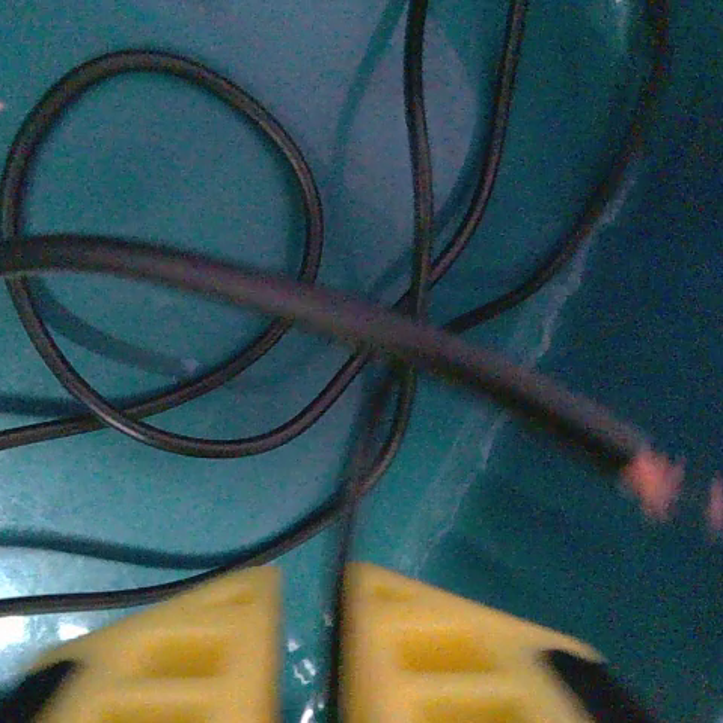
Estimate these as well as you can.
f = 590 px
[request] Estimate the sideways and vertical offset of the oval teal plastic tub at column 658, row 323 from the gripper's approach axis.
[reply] right by 6.8 centimetres, up by 3.2 centimetres
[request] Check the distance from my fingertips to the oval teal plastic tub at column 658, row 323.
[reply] 8.3 centimetres
